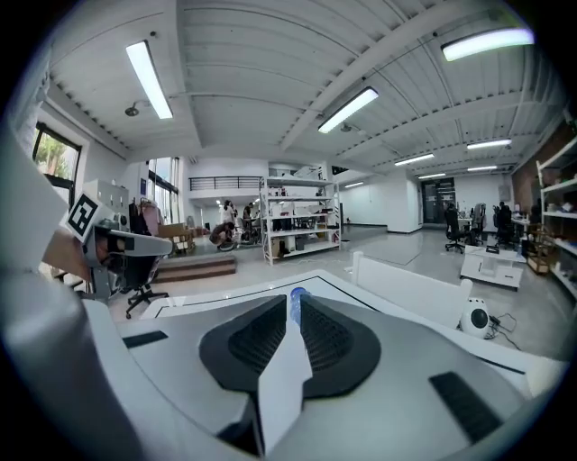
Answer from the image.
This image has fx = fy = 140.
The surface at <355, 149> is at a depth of 3.47 m.
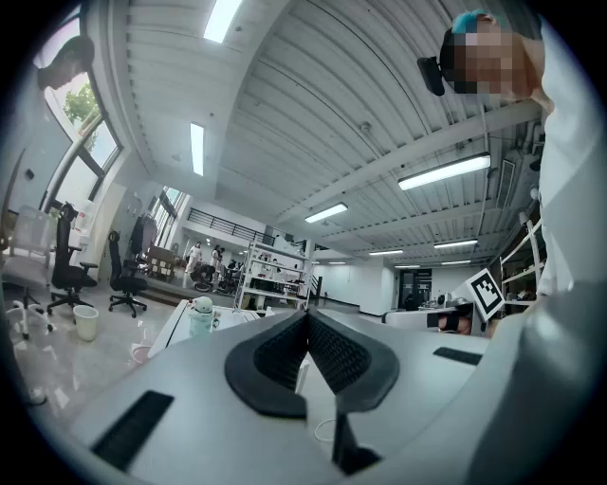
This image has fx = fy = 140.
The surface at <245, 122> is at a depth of 1.53 m.
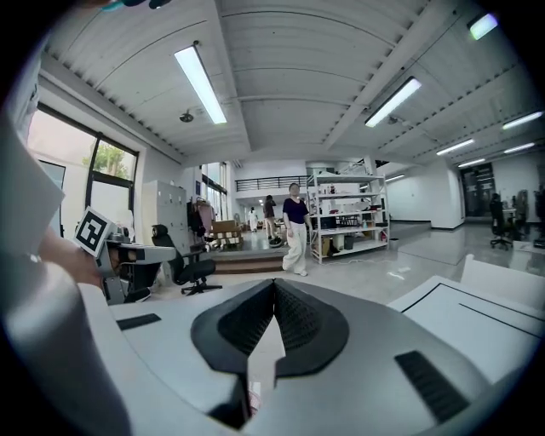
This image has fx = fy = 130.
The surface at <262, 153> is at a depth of 3.04 m.
